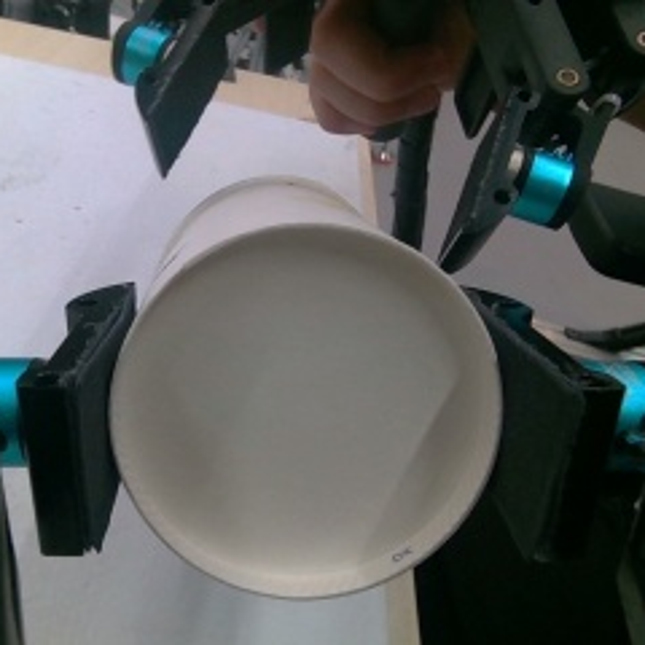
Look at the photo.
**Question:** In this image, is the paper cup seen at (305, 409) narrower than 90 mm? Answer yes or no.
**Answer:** yes

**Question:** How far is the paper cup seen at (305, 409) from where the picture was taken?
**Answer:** about 82 mm

